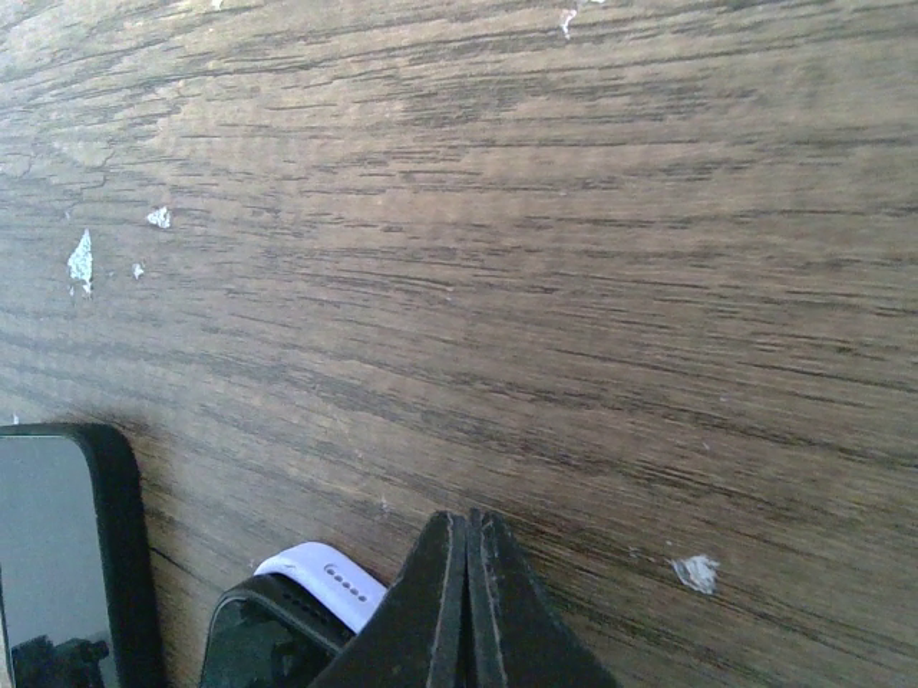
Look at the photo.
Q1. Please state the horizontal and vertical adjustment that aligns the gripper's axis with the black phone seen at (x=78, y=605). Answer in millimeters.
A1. left by 110, down by 63

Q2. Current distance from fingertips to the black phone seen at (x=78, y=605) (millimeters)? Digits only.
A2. 133

